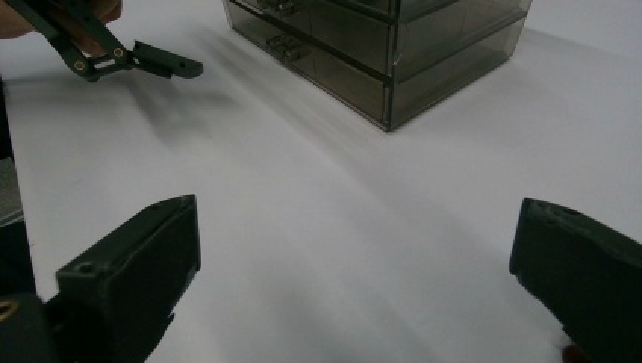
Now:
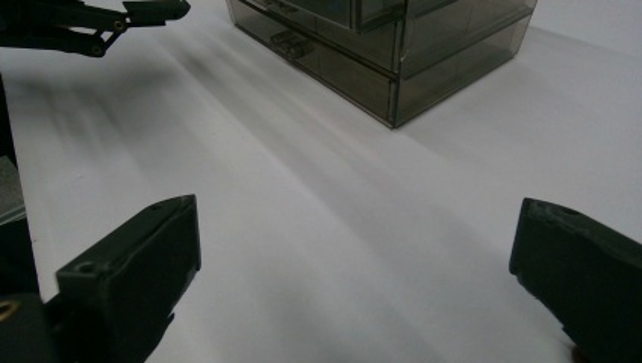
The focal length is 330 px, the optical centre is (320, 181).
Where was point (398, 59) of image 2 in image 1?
[392, 63]
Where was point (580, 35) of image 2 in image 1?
[575, 37]
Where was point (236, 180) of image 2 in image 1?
[232, 184]
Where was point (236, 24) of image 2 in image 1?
[233, 27]
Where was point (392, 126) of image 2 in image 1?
[387, 129]
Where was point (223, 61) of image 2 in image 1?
[220, 64]
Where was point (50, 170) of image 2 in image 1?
[48, 174]
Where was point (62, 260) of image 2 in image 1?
[60, 262]
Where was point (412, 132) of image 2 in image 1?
[408, 134]
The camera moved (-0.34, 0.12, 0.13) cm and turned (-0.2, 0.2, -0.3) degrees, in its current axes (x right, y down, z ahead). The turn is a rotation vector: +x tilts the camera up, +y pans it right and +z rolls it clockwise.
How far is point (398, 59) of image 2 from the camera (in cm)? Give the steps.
Match in image 1: (392, 63)
Lens distortion: small
Without the rotation = (392, 63) rotated by (0.2, -0.2, 0.3) degrees = (392, 62)
Shift in x = 392 - 398 = -6 px, too small to triangulate
Estimated depth: about 17.6 cm
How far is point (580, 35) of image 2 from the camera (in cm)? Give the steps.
Match in image 1: (575, 37)
Lens distortion: small
Without the rotation = (575, 37) rotated by (0.2, -0.2, 0.3) degrees = (574, 37)
Shift in x = 574 - 580 = -6 px, too small to triangulate
Estimated depth: about 26.7 cm
